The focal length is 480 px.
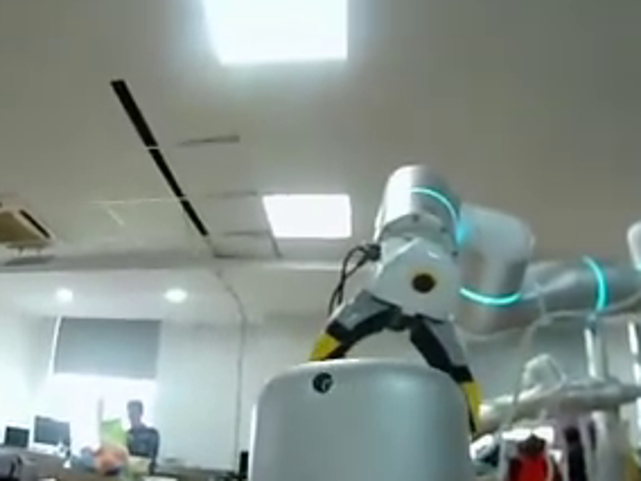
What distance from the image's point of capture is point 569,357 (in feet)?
15.219

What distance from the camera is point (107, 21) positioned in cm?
187.9

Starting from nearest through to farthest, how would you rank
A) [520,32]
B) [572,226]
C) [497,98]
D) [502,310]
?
[502,310] → [520,32] → [497,98] → [572,226]

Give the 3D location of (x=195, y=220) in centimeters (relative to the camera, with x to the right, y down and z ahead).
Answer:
(-96.5, -17.1, 360.9)

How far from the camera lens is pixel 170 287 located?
14.791ft

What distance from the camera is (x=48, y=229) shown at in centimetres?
368.5

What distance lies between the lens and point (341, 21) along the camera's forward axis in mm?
1876

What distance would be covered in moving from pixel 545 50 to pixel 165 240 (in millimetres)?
3198

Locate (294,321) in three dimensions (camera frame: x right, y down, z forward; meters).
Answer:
(-0.284, 0.871, 5.101)

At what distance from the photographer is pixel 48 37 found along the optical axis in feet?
6.232

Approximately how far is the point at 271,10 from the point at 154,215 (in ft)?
7.076

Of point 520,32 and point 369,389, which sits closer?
point 369,389

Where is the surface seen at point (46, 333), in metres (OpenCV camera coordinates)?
(-3.384, 1.004, 5.089)

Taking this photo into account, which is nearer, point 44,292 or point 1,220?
point 1,220

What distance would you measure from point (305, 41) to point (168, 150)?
4.026 ft

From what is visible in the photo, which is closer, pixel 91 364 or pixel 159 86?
pixel 159 86

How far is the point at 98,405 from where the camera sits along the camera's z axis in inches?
181.41

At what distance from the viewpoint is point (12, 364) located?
4639 millimetres

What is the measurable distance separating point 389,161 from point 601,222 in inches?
72.06

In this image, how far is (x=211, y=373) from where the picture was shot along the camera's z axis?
4.805 metres

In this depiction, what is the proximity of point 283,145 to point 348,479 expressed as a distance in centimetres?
278.9

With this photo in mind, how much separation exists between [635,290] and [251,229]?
328.2 cm

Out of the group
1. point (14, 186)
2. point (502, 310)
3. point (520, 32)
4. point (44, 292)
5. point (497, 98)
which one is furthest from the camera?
point (44, 292)
